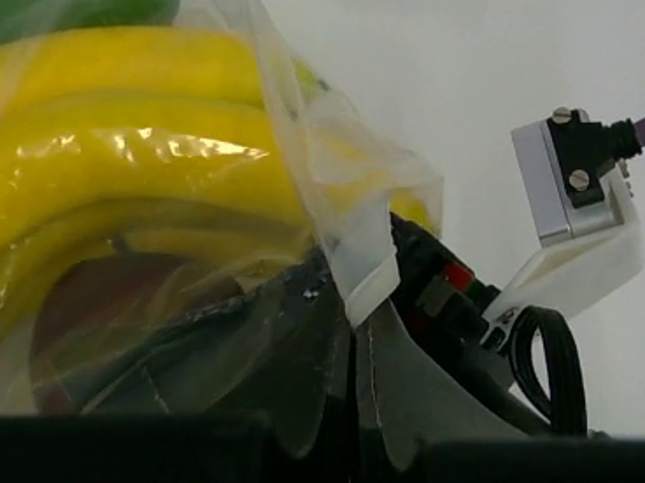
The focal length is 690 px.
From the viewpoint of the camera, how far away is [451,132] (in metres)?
0.40

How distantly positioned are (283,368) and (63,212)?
76 millimetres

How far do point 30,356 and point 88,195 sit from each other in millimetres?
38

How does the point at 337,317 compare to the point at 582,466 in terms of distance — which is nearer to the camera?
the point at 582,466

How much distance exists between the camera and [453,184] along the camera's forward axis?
39.1 centimetres

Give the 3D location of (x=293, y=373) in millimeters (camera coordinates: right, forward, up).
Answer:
(-4, 94, -18)

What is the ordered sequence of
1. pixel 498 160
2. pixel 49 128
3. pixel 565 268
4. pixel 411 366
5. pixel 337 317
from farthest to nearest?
pixel 498 160
pixel 565 268
pixel 49 128
pixel 337 317
pixel 411 366

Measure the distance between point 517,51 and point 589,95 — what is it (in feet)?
0.22

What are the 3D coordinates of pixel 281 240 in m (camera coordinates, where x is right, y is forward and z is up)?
(-0.009, 0.157, 0.000)

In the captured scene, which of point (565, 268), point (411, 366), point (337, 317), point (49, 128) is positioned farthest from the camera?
point (565, 268)

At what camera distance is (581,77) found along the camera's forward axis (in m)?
0.47

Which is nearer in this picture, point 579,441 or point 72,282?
point 579,441

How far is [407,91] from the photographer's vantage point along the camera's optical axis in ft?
1.29

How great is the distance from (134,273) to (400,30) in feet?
0.97

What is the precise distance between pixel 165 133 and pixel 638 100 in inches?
17.69

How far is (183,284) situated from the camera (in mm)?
157

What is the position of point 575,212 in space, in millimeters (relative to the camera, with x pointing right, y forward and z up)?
(68, 180, 8)

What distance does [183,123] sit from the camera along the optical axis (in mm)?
150

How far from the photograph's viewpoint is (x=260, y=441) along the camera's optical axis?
1.56 inches

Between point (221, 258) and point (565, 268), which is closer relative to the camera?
point (221, 258)

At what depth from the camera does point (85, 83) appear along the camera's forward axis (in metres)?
0.15

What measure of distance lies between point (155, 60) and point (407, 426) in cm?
11.4

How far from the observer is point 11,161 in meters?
0.14
